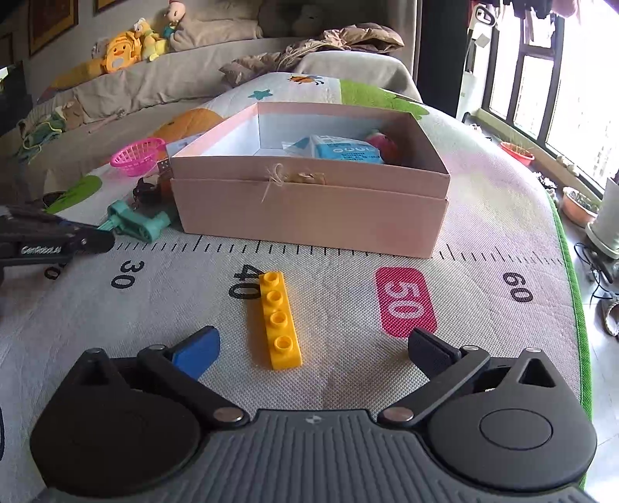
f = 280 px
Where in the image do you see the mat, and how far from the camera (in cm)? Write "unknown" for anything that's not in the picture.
(484, 310), 16.9 cm
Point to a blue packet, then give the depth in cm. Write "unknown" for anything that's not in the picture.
(341, 149), 24.6 cm
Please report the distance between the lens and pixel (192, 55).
104.1 cm
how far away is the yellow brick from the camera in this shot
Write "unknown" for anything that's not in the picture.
15.4 cm
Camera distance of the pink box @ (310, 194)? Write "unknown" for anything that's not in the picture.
18.8 cm
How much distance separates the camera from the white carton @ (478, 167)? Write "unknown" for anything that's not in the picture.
unknown
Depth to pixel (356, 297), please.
18.0 cm
